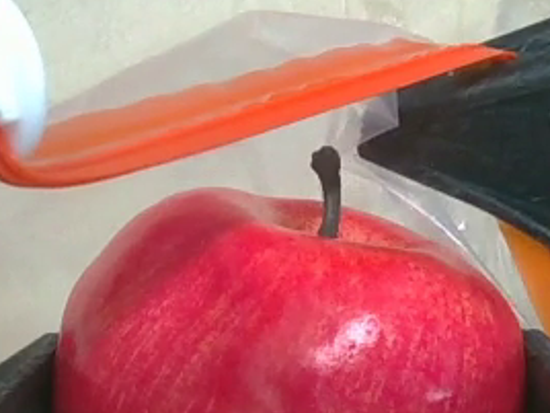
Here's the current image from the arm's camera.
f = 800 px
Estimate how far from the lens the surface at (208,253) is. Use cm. About 11.6 centimetres
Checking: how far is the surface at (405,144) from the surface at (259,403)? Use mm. About 66 millimetres
